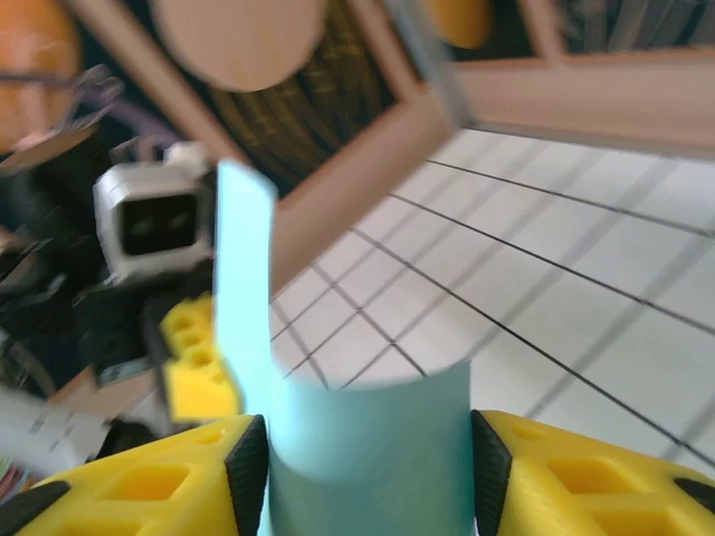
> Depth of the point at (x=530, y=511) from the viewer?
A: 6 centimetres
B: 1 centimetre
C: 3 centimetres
A
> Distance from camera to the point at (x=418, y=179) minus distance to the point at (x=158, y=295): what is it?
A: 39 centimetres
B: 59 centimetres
B
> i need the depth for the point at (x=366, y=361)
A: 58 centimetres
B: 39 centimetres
A
